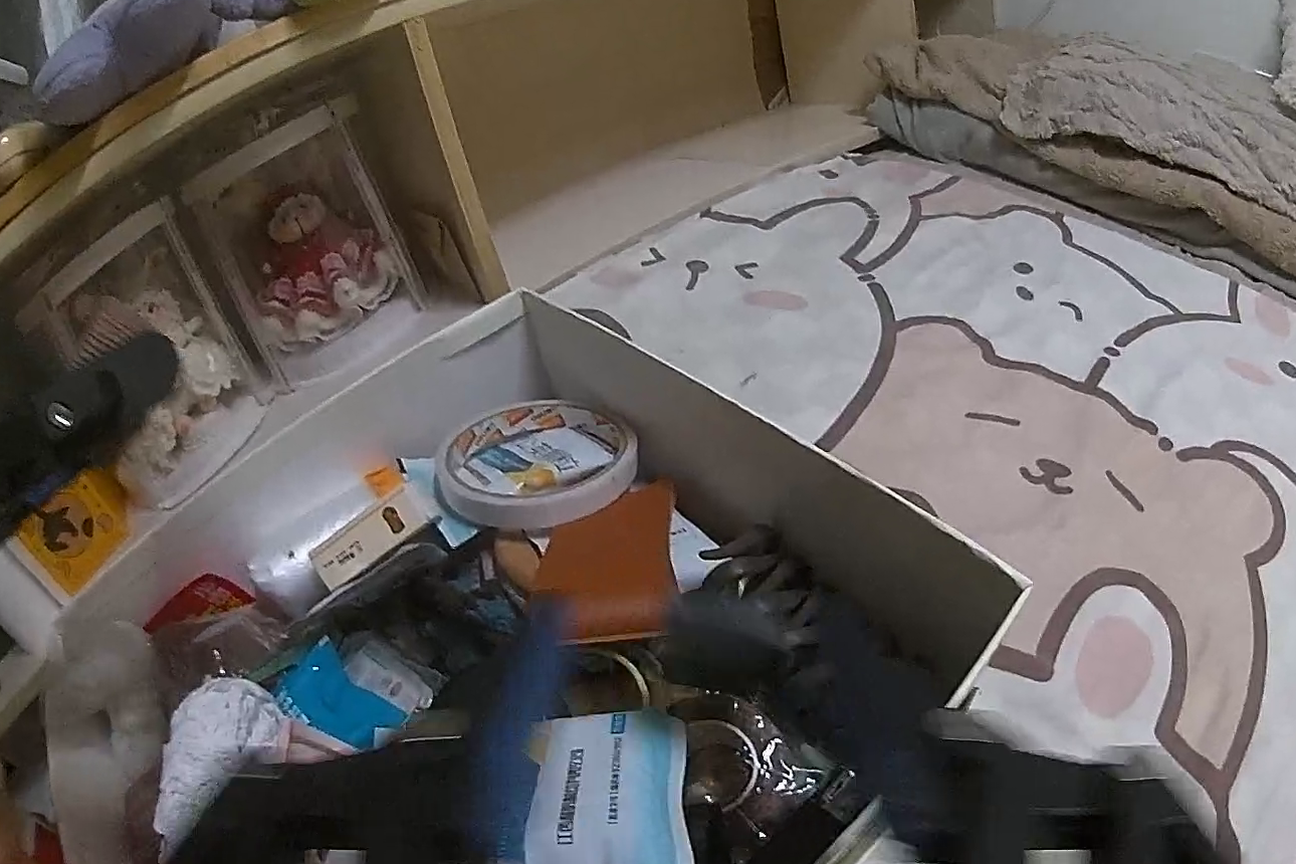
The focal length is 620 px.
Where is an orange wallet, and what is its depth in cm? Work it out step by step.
Pixel: (616, 563)
Endpoints: (540, 562), (670, 559)
Size in the image = sqrt((670 - 540)^2 + (562 - 559)^2) = 130 px
Physical size: about 4.4 cm
Depth = focal length * physical size / size in the image = 620 * 4.4 / 130 = 21.0 cm
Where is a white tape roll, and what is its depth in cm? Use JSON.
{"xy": [537, 462], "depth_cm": 26.9}
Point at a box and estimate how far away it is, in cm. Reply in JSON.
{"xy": [772, 442], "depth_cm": 20.9}
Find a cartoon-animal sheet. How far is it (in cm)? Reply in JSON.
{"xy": [1143, 402], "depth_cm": 35.3}
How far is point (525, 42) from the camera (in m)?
0.616
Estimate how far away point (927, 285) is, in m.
0.475
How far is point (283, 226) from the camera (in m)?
0.440
